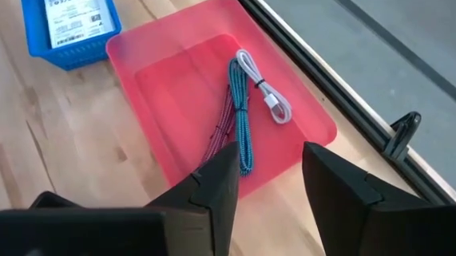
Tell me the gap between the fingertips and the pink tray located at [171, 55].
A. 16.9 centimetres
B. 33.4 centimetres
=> B
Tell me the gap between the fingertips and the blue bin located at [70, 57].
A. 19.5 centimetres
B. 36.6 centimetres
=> B
